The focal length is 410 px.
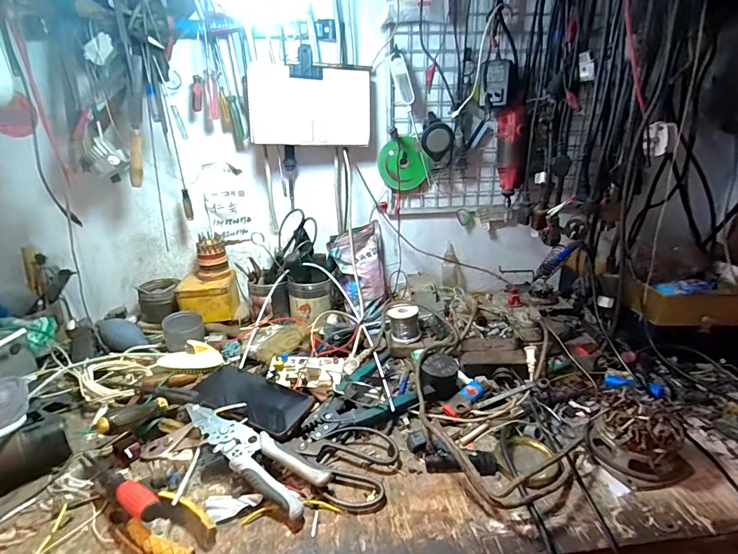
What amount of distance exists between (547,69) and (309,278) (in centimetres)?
56.2

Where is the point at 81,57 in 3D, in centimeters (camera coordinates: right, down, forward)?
(-45.6, -34.7, 65.4)

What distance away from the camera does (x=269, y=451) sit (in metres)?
0.471

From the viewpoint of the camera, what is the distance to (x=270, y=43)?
0.700 metres

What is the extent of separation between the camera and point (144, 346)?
0.725 meters

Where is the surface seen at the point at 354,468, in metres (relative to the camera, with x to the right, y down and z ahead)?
(-0.016, 0.224, 0.480)

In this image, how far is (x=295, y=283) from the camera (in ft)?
2.537

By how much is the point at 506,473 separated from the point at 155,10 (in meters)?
0.809

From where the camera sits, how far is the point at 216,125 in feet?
2.476

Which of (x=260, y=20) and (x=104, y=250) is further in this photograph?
(x=104, y=250)

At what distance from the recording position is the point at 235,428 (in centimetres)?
49.6

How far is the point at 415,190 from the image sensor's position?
83.9 centimetres

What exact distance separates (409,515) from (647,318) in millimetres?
510

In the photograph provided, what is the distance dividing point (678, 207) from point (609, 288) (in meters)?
0.264

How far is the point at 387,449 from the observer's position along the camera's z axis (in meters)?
0.505

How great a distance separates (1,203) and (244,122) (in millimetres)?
474

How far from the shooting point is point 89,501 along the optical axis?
1.467ft

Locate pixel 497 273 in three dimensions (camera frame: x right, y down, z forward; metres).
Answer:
(0.273, -0.008, 0.877)

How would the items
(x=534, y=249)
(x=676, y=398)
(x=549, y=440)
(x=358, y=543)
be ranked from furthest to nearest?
(x=534, y=249), (x=676, y=398), (x=549, y=440), (x=358, y=543)

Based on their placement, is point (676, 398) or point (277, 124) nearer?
point (676, 398)

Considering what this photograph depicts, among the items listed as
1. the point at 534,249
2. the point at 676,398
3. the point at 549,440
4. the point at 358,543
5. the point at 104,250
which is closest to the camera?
the point at 358,543

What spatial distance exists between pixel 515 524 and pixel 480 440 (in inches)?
4.78
